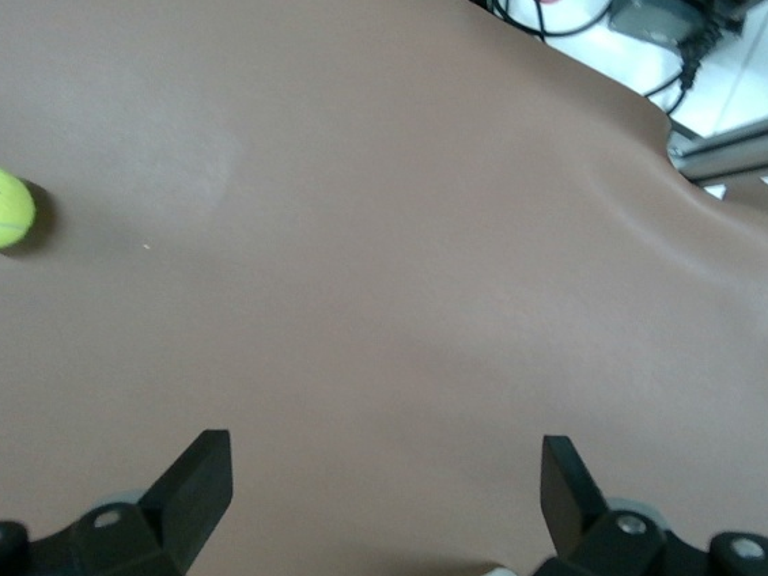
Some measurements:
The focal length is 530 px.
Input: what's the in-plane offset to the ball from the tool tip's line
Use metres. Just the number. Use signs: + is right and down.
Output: (-0.323, -0.093)
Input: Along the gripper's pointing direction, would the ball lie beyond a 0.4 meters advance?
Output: no
